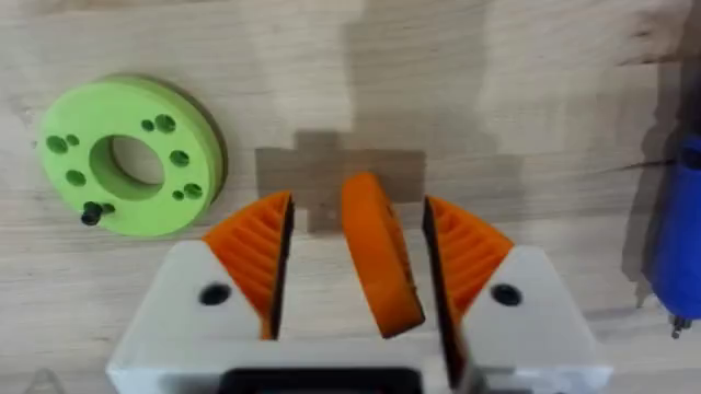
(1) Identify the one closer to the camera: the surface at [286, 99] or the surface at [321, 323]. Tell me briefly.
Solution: Closer: the surface at [286, 99]
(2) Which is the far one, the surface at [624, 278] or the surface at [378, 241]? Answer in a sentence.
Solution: The surface at [624, 278] is the more distant one.
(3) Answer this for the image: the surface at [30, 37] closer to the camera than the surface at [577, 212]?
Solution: Yep
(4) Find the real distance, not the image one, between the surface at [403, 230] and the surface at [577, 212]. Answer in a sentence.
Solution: It's about 11.2 centimeters.
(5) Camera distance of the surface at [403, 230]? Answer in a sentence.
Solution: That's 25.9 centimeters.
